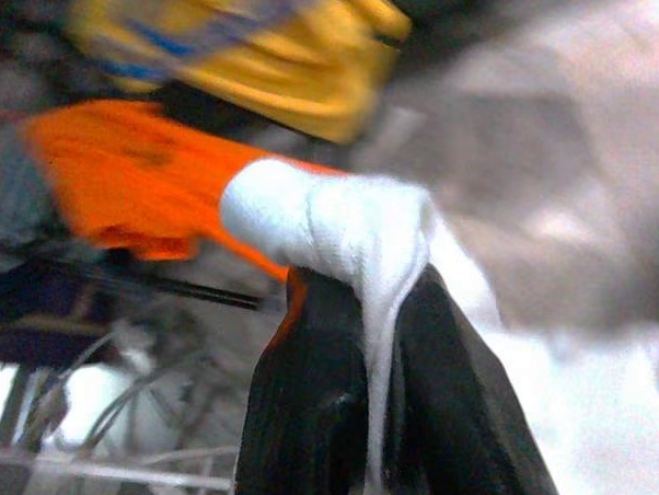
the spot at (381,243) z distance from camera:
2.7 in
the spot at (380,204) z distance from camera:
2.9 in
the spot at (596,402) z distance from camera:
27.1 in
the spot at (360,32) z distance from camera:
33.7 in
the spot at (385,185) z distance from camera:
3.1 in
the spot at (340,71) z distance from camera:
35.7 in
